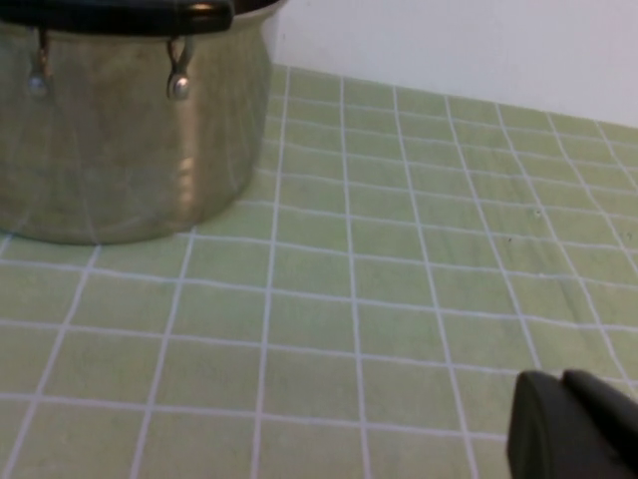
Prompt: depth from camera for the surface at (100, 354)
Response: It's about 0.282 m away.

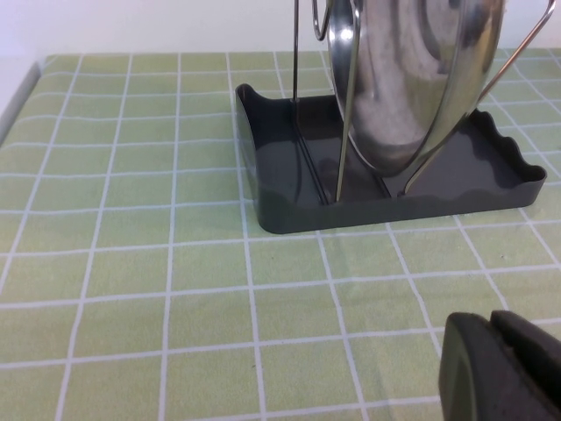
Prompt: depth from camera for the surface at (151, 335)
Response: It's about 0.298 m away.

